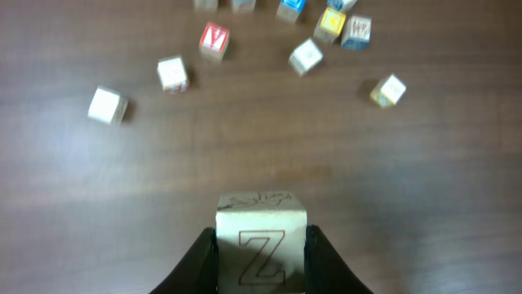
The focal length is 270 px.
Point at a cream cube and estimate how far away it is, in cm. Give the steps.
Position in the image: (173, 74)
Endpoints: (168, 58), (176, 91)
Apparent size = √((176 − 168)² + (91 − 58)²) = 34 px
Real size ≈ 4.1 cm
Distance = focal length × real size ÷ apparent size = 270 × 4.1 ÷ 34 = 32.6 cm
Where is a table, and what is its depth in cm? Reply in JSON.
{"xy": [457, 205], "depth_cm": 40.5}
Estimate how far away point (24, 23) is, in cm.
33.8
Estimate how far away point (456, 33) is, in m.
0.42
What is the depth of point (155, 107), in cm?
35.4
